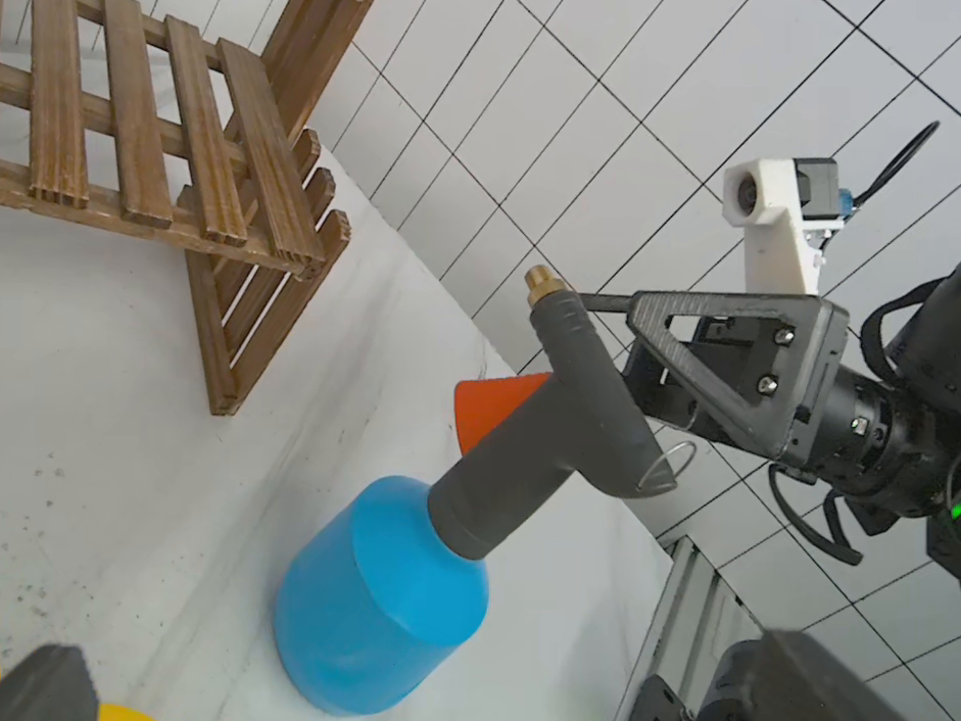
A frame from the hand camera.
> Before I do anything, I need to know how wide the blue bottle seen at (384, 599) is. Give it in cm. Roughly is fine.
11
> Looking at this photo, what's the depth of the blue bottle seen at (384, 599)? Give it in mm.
335
